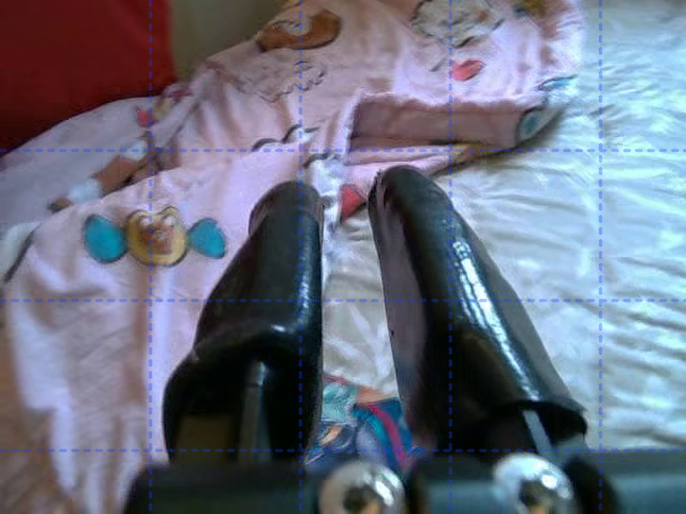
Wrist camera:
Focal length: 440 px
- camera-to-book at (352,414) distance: 37.2 centimeters.
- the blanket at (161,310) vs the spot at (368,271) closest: The blanket at (161,310).
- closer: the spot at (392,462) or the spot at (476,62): The spot at (392,462).
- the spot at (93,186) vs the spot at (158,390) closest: The spot at (158,390).
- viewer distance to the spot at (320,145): 53.4 centimeters.
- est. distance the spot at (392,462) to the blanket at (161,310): 25.2 centimeters.
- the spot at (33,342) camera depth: 37.4 centimeters.
